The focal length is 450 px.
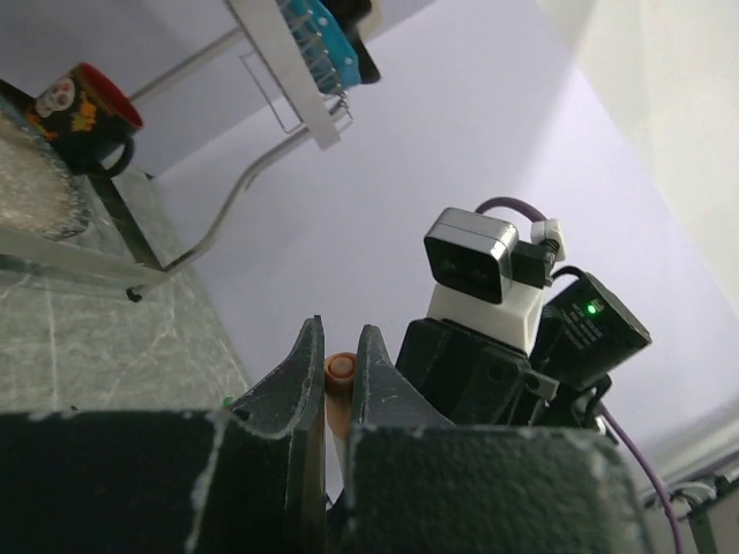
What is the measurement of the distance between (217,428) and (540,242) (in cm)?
21.2

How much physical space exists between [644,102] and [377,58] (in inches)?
21.77

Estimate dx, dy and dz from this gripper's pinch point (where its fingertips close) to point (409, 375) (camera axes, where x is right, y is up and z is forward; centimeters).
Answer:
(2.6, -3.0, 7.5)

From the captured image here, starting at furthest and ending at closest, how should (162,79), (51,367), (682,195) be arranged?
(682,195), (162,79), (51,367)

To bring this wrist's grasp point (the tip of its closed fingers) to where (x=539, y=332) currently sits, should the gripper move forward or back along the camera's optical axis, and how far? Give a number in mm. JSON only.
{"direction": "forward", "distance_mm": 129}

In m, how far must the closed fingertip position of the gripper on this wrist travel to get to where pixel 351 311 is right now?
0.74

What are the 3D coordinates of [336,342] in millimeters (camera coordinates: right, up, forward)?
(-8, -17, 121)

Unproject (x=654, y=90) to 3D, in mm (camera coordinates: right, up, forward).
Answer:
(581, 385, 907)

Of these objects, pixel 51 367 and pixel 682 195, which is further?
pixel 682 195

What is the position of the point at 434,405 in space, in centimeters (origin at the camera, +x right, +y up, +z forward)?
(3.4, -6.4, 23.2)

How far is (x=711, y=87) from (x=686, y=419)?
66.0 centimetres

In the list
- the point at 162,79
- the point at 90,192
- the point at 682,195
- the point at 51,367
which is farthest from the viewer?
the point at 682,195

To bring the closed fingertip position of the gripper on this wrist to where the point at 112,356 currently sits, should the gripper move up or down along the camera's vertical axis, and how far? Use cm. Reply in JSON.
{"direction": "down", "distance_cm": 7.3}

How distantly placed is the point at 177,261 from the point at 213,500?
25.39 inches

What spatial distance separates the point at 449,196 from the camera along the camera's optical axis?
896 millimetres

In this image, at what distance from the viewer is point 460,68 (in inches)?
36.16

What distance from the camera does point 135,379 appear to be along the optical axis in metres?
0.55

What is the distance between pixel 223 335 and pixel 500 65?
2.518ft

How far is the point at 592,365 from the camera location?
26.3 cm

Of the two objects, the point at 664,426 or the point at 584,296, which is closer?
the point at 584,296

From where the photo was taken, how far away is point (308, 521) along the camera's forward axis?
0.07 m

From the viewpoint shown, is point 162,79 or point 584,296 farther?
point 162,79

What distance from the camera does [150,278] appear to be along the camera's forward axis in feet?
2.02

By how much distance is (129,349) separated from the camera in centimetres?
57.2

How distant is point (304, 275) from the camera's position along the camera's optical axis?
911mm

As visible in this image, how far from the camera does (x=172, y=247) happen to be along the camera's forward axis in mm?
856

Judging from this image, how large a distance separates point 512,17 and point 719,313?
0.70m
